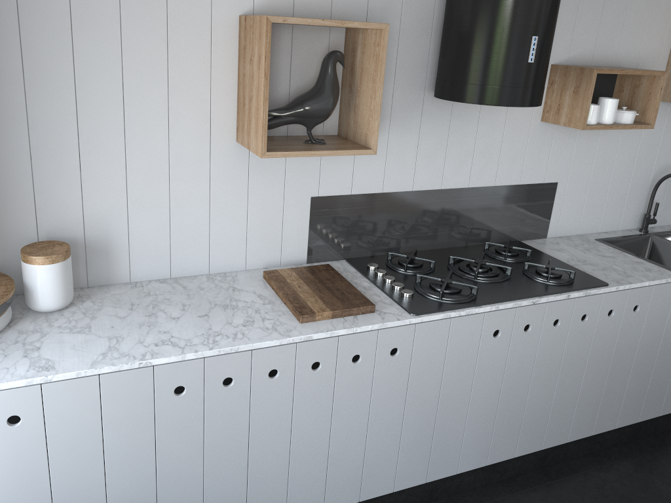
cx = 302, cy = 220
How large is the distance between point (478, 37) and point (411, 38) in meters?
0.33

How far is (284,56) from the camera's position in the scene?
216 centimetres

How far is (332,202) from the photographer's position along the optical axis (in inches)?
95.9

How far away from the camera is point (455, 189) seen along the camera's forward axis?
8.74ft

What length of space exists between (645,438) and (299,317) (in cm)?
209

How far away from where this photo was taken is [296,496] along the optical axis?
2.10 meters

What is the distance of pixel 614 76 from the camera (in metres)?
2.82

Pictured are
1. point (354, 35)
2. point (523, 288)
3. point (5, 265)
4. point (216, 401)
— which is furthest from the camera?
point (523, 288)

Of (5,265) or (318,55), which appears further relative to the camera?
(318,55)

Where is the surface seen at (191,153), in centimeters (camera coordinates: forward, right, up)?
(214, -41, 25)

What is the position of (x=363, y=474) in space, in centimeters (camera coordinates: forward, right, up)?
(220, 24, -97)

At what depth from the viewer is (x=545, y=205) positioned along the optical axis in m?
2.91

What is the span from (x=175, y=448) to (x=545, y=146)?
2.13 metres

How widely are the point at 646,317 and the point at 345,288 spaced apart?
1434 millimetres

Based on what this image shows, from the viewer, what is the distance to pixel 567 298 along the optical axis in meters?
2.33

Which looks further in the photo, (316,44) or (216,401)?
(316,44)

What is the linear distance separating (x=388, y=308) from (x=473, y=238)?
2.89ft

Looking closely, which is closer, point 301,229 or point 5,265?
point 5,265

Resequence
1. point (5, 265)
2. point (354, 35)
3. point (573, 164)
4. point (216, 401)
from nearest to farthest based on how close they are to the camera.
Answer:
point (216, 401)
point (5, 265)
point (354, 35)
point (573, 164)

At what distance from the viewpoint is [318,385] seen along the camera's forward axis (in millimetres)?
1982

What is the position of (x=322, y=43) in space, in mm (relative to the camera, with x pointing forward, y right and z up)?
(2205, 74, 674)

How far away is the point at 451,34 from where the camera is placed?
2.17m

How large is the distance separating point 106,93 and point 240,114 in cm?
47
